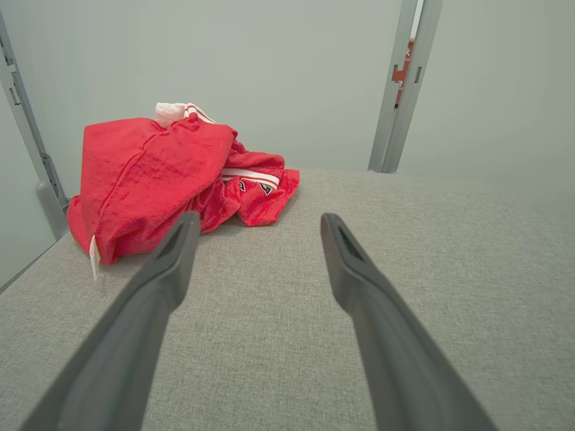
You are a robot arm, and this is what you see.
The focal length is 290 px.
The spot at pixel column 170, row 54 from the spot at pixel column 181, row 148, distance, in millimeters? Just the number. 537
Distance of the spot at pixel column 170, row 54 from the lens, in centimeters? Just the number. 67.1
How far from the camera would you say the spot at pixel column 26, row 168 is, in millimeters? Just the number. 574
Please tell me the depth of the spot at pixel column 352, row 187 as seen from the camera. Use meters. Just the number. 0.425
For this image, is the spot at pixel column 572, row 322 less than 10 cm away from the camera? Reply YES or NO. NO
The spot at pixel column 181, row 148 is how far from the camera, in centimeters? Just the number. 28.4
